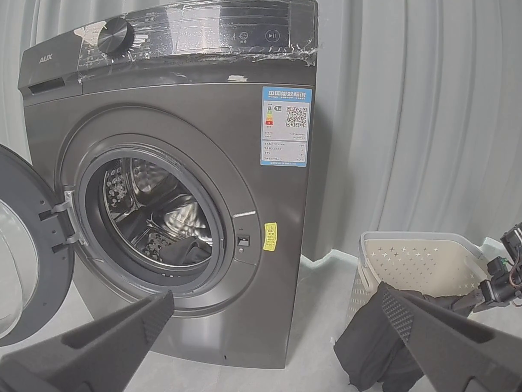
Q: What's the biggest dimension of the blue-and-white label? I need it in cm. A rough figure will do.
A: 11 cm
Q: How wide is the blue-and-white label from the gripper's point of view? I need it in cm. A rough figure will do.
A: 7 cm
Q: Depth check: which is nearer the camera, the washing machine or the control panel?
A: the control panel
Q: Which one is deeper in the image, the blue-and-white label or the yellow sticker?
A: the yellow sticker
